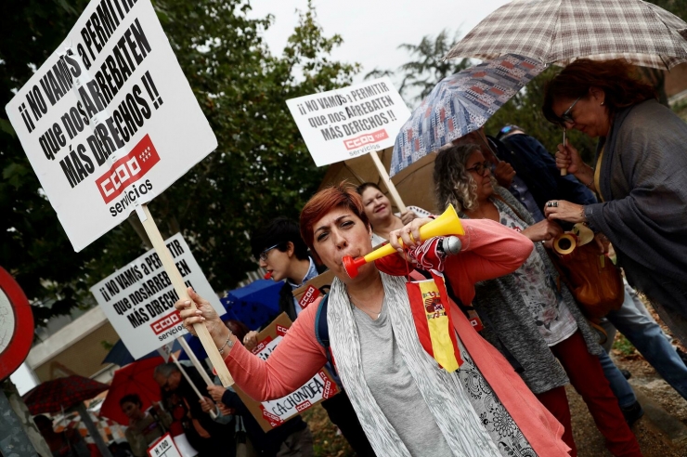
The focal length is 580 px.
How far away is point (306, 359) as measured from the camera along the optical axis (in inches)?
91.9

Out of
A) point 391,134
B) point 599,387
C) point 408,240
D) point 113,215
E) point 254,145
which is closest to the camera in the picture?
point 408,240

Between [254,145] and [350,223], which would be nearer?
[350,223]

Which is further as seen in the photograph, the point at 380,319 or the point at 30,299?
the point at 30,299

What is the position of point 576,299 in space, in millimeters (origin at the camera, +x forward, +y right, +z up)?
(3014, 1208, -368)

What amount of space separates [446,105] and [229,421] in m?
3.01

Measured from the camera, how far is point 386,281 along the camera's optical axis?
2.15m

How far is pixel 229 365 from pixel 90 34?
1452 mm

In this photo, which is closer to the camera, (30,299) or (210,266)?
(30,299)

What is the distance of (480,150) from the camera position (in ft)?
10.6

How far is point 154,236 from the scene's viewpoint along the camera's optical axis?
2.16 m

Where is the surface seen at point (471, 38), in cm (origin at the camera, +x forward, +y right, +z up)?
(301, 66, 98)

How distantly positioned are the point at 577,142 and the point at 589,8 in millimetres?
11924

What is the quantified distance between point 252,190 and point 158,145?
24.5 ft

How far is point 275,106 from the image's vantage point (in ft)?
33.4

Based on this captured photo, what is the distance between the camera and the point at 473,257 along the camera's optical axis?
7.06ft

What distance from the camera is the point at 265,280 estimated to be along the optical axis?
6.28m

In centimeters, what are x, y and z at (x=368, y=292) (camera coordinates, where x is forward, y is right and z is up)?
(220, 9, -24)

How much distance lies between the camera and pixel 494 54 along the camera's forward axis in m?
2.94

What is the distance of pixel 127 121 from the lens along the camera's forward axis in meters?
2.34

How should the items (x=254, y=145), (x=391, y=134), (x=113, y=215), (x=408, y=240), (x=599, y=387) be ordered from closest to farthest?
(x=408, y=240), (x=113, y=215), (x=599, y=387), (x=391, y=134), (x=254, y=145)

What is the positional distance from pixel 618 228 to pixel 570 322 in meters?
0.74

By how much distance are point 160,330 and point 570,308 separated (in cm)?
314
